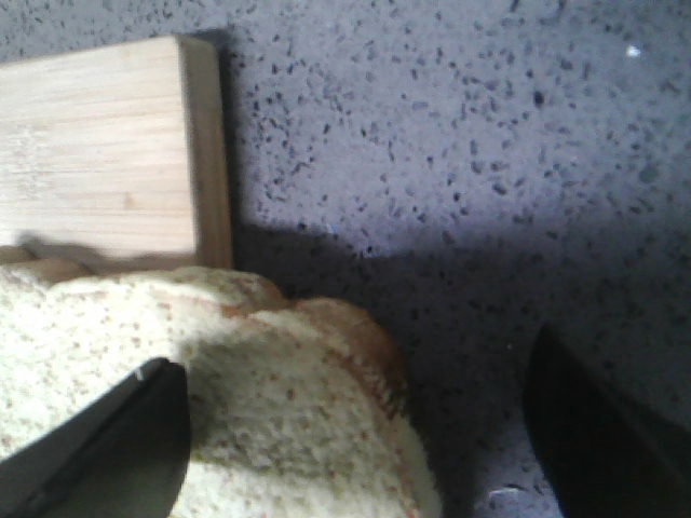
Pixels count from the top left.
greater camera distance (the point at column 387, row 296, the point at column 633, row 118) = The point at column 387, row 296.
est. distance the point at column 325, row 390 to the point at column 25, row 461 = 5.4cm.
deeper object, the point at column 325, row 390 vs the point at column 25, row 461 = The point at column 325, row 390.
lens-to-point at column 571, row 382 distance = 9.6cm.
